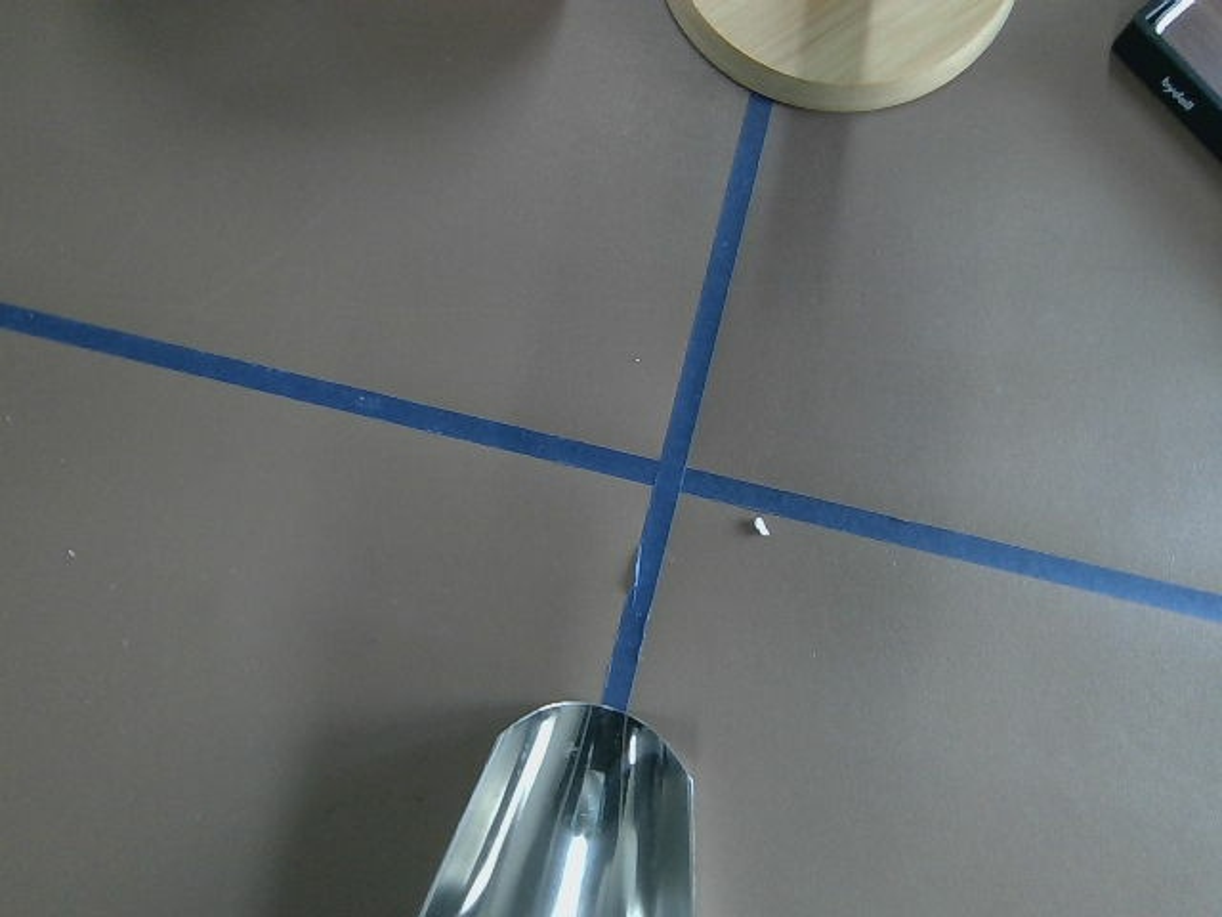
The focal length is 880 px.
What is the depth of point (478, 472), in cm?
34.0
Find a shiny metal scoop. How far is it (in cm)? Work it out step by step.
Pixel: (575, 830)
Edges: (466, 810), (690, 810)
Size in pixels = 690 − 466 = 224 px
Physical size ≈ 7.9 cm
Depth = focal length × physical size / size in pixels = 880 × 7.9 / 224 = 31.0 cm
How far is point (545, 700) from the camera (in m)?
0.329
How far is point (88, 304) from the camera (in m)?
0.348
